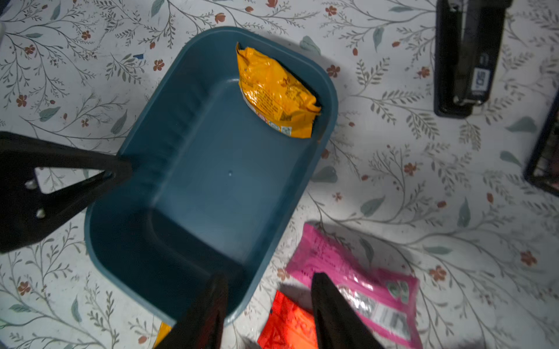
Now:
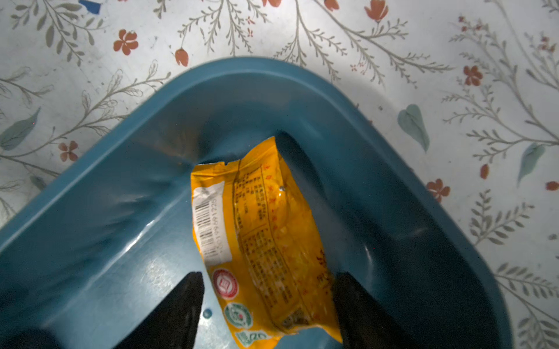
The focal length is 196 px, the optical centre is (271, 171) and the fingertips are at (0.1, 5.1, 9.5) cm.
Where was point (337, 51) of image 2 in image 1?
[258, 28]
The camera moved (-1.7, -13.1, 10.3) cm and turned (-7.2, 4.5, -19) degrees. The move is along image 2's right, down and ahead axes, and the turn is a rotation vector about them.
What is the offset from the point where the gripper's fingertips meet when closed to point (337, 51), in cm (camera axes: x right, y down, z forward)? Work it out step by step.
Match in image 1: (258, 28)
Lens distortion: small, but non-square pixels can throw off triangulation
Depth ≈ 13.6 cm
Right of the camera ≈ 4.6 cm
Down from the camera ≈ -7.7 cm
From the fingertips = (right, down, depth) − fingertips = (4.6, -7.7, 13.6) − (0.1, 5.1, 9.5) = (4.5, -12.8, 4.1) cm
Is that point where the fingertips would close? no
